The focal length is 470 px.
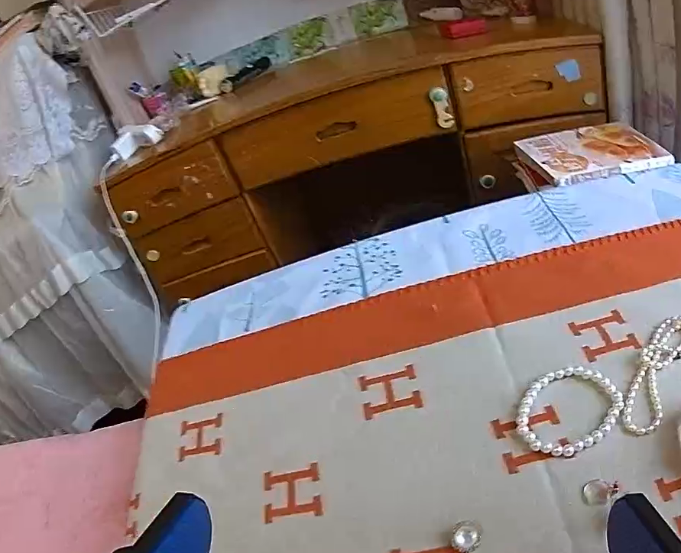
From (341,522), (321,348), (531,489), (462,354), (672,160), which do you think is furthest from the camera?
(672,160)

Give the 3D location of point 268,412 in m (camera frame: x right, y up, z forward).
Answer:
(-0.062, -0.112, 0.380)

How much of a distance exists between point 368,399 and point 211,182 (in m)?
0.815

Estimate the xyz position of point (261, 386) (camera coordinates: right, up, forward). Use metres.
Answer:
(-0.072, -0.096, 0.406)

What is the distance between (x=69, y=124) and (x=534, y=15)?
1.192m

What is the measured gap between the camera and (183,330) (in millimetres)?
522

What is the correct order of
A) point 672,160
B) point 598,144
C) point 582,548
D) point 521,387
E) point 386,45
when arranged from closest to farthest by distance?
point 582,548
point 521,387
point 672,160
point 598,144
point 386,45

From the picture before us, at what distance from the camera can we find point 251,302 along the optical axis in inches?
20.23

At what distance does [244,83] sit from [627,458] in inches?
51.86

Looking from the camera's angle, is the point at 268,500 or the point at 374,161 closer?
the point at 268,500

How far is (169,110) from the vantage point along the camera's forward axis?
1256 mm

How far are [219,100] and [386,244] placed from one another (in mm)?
911

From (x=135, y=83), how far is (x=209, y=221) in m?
0.535

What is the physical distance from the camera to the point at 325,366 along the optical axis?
1.302ft

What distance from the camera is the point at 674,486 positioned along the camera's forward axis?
0.212 m

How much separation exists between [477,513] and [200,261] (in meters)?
1.030

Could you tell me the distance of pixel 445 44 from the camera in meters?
0.939

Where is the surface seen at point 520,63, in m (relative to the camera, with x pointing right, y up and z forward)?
(0.343, 0.451, 0.843)

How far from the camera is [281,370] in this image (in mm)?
413

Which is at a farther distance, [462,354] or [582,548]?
[462,354]

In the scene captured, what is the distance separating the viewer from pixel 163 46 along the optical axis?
4.263 ft

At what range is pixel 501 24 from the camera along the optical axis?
0.988 meters

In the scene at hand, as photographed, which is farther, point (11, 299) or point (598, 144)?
point (11, 299)
